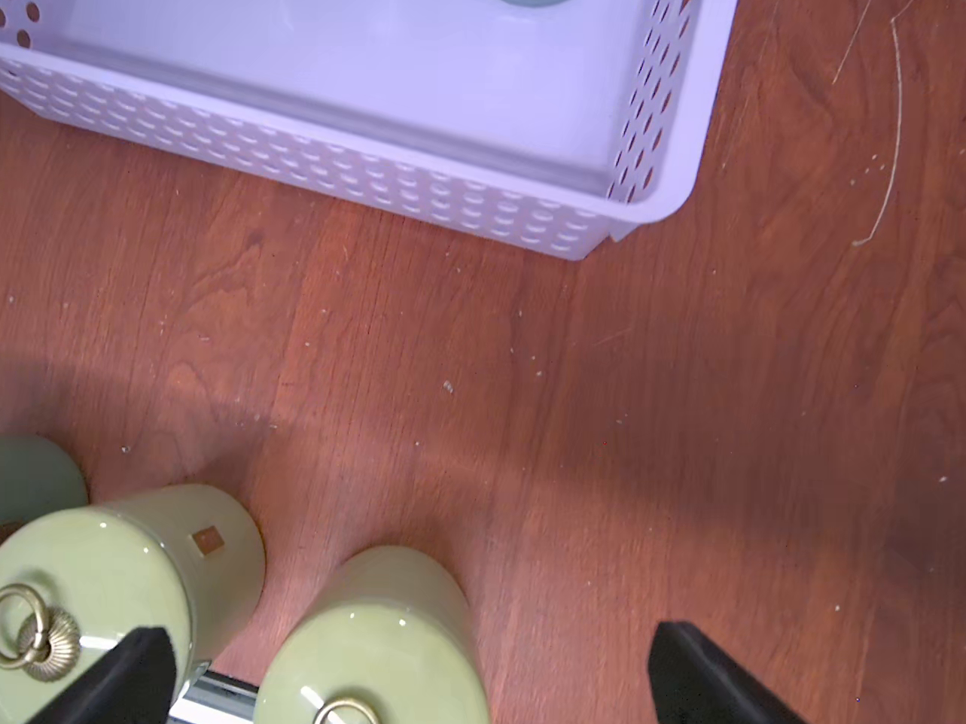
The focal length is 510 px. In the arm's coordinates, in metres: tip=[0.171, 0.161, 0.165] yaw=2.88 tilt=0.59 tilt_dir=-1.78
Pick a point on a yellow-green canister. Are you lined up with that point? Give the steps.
Yellow-green canister: pixel (379, 706)
Going straight down, the gripper lands at: (429, 522)
Offset right in the picture ≈ -0.013 m
Offset up in the picture ≈ -0.036 m
Picture right, in the arm's axes = (cos(yaw), sin(yaw)) = (cos(2.88), sin(2.88)) = (-0.966, 0.259)
Picture up, in the arm's axes = (-sin(yaw), cos(yaw)) = (-0.259, -0.966)
Move = offset right × picture right + offset up × picture up = -0.013 × (-0.966, 0.259) + (-0.036) × (-0.259, -0.966) = (0.022, 0.031) m
New position = tip + move = (0.171, 0.161) + (0.022, 0.031) = (0.193, 0.192) m
Distance to move = √(0.022² + 0.031²) = 0.038 m
Lined up (within 0.02 m)? 0.038 ≥ 0.02, so no
